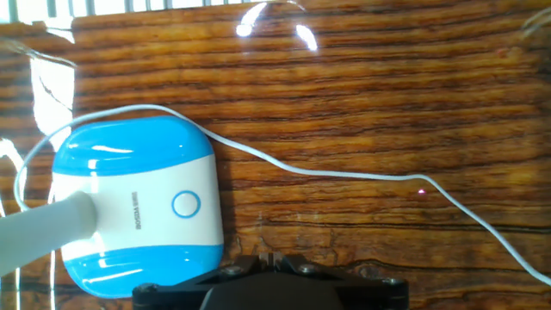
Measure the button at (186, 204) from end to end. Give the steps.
Real span ≈ 2.5 cm
Edge pixels: (172, 204), (200, 204)
Span in pixels = 200 - 172 = 28 px
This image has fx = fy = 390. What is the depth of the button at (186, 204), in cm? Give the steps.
Distance from the camera = focal length × real span / span in pixels = 390 × 2.5 / 28 = 34.8 cm
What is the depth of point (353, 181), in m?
0.389
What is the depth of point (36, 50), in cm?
39.3
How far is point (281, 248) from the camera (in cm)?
39.3
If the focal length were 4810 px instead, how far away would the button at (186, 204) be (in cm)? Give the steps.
Distance from the camera = focal length × real span / span in pixels = 4810 × 2.5 / 28 = 429.5 cm
